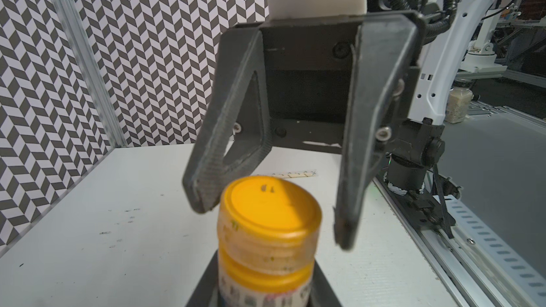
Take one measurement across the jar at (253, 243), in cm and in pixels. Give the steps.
True span ≈ 3.1 cm
Endpoints: (218, 243), (317, 243)
Apparent span = 317 - 218 = 99 px
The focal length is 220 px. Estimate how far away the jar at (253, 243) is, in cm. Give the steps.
Distance = focal length · true span / apparent span = 220 · 3.1 / 99 = 6.9 cm
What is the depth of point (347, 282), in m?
0.302
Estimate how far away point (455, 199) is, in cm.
40.7
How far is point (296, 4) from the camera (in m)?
0.112
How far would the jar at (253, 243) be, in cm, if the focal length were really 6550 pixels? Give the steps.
Distance = focal length · true span / apparent span = 6550 · 3.1 / 99 = 205.1 cm
